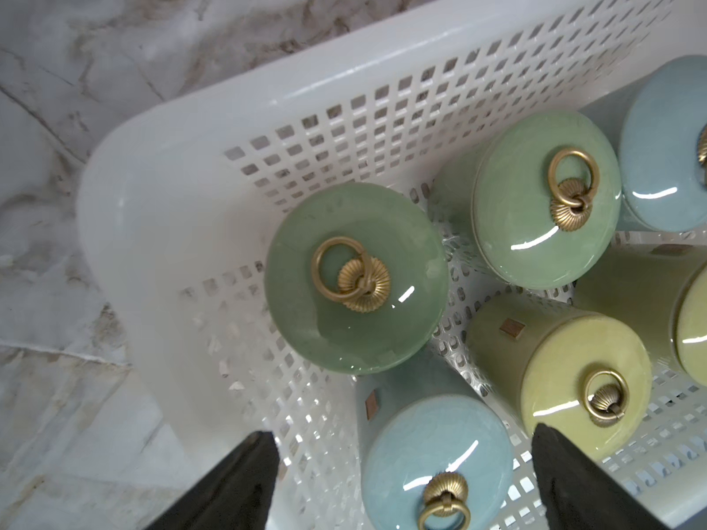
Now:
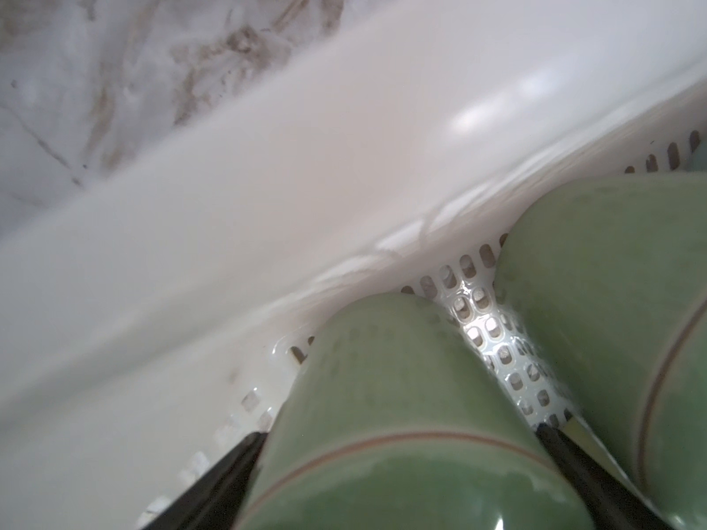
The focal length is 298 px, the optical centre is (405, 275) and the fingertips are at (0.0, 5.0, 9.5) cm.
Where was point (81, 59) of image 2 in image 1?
[188, 40]
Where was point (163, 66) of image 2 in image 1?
[239, 52]
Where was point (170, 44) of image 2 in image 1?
[245, 41]
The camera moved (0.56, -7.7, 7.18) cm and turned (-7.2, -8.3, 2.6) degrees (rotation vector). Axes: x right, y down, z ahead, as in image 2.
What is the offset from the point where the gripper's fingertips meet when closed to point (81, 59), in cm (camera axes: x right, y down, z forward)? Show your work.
Same point in image 1: (188, 40)
Lens distortion: small
With the camera's turn undone = (188, 40) rotated by (7.2, 8.3, -2.6) degrees = (218, 10)
Shift in x = 218 - 81 = 137 px
Pixels from centre = 218 - 405 = -187 px
Depth = (focal length * move right - pixels from centre * move ahead) / shift = (298 * 0.56 - (-187) * 7.18) / 137 = (166.88 - (-1342.66)) / 137 = 1509.54 / 137 = 11.0 cm
Right of the camera ≈ -11.9 cm
Down from the camera ≈ -7.5 cm
Offset = (right, down, depth) - fingertips = (-11.9, -7.5, 11.0) - (0.0, 5.0, 9.5) = (-11.9, -12.5, 1.5) cm
Would closing now pinch that exact spot? no
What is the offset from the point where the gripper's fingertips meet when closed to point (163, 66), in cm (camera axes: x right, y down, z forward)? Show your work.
Same point in image 1: (239, 52)
Lens distortion: small
With the camera's turn undone = (239, 52) rotated by (7.2, 8.3, -2.6) degrees = (267, 15)
Shift in x = 267 - 163 = 104 px
Pixels from centre = 267 - 405 = -138 px
Depth = (focal length * move right - pixels from centre * move ahead) / shift = (298 * 0.56 - (-138) * 7.18) / 104 = (166.88 - (-990.84)) / 104 = 1157.72 / 104 = 11.1 cm
Right of the camera ≈ -9.0 cm
Down from the camera ≈ -7.3 cm
Offset = (right, down, depth) - fingertips = (-9.0, -7.3, 11.1) - (0.0, 5.0, 9.5) = (-9.0, -12.3, 1.6) cm
Would closing now pinch that exact spot? no
